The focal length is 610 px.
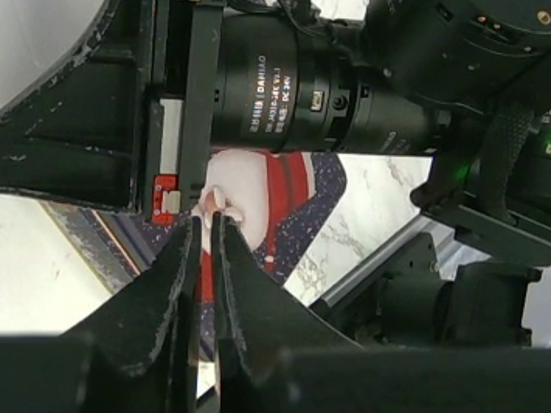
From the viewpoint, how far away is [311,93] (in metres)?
0.227

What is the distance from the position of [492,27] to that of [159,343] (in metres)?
0.142

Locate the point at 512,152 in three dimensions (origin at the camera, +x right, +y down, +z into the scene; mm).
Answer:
(86, -20, 230)

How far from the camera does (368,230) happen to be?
572mm

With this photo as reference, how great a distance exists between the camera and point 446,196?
252mm

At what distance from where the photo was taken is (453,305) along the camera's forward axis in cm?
50.2

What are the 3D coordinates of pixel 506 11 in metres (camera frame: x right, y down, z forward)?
(0.064, -0.055, 0.173)

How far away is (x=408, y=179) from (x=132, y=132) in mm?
441

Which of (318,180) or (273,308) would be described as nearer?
(273,308)

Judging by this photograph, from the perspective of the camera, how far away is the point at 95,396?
42mm

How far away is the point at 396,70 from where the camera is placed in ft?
0.696

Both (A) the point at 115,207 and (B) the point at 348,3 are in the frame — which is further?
(B) the point at 348,3

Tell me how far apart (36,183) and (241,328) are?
0.172 meters

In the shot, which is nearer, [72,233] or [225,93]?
[225,93]

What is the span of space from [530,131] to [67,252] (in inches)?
9.51

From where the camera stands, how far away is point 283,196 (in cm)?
37.8

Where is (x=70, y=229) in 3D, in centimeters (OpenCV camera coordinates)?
(-11.4, 1.3, 33.2)

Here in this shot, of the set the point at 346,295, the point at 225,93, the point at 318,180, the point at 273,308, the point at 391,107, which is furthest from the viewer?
the point at 346,295

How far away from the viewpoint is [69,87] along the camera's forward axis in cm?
21.7

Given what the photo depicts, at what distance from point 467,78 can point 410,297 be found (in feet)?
1.184

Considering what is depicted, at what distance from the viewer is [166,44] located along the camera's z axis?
8.22 inches

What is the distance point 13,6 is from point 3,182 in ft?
0.425

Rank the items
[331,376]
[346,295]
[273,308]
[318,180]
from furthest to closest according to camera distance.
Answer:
[346,295] → [318,180] → [273,308] → [331,376]
